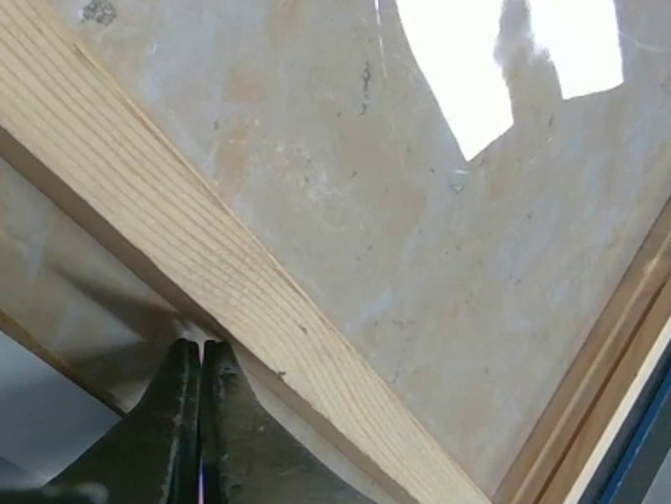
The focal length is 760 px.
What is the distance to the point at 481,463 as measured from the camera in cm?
27.8

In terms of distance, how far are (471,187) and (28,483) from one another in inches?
5.54

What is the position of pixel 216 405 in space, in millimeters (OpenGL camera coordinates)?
(-17, -22, -107)

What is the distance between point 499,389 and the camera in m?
0.270

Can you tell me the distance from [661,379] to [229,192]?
0.315 meters

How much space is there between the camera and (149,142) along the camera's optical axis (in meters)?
0.121

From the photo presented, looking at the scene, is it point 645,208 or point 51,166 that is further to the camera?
point 645,208

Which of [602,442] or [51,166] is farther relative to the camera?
[602,442]

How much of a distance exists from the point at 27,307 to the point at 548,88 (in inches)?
6.62

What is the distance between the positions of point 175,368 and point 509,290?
0.500 ft

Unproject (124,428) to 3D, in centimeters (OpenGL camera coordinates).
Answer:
(-2.8, -2.3, -9.5)

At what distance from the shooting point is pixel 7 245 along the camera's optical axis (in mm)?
112

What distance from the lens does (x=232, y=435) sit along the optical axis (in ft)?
0.313

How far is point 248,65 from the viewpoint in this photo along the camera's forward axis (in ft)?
0.465

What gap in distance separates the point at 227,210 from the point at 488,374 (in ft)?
0.484

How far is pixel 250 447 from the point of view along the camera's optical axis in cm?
9.1

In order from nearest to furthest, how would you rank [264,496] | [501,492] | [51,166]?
[264,496]
[51,166]
[501,492]

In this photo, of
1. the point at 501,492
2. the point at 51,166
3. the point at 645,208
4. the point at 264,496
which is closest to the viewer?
the point at 264,496

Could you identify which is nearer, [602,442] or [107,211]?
[107,211]

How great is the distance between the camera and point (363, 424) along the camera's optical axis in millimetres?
187

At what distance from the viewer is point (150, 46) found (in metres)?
0.124

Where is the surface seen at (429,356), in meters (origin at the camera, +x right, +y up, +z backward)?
(0.026, -0.030, -0.226)

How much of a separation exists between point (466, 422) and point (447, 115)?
0.364 feet
